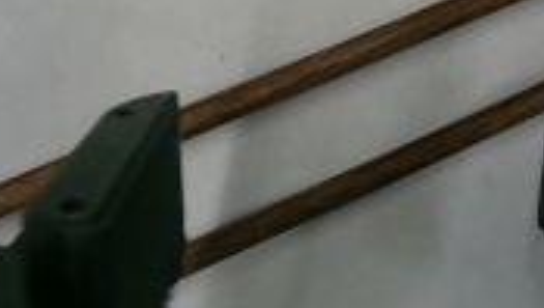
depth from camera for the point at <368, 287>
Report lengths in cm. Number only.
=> 13.3
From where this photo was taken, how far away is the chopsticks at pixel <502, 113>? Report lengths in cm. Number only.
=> 12.8
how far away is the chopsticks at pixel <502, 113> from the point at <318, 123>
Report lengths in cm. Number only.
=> 3.6
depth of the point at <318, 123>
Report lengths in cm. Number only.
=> 13.2
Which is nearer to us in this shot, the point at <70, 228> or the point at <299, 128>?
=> point at <70, 228>
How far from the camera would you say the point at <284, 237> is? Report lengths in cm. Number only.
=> 13.4
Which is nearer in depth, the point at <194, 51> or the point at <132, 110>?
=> point at <132, 110>
